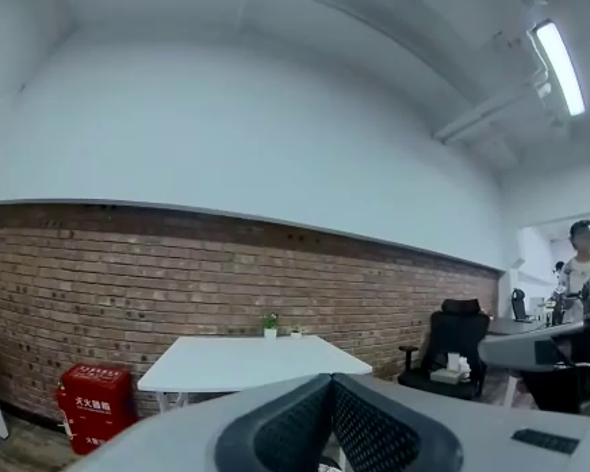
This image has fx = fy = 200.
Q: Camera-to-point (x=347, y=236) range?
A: roughly 4.6 ft
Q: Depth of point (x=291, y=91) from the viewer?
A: roughly 4.7 ft
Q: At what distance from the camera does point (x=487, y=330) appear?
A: roughly 3.6 ft
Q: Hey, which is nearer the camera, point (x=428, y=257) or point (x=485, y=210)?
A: point (x=428, y=257)
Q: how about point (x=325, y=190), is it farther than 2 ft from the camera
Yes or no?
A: yes
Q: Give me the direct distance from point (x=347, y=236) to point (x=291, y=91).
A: roughly 3.8 ft
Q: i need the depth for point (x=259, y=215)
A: roughly 3.8 ft
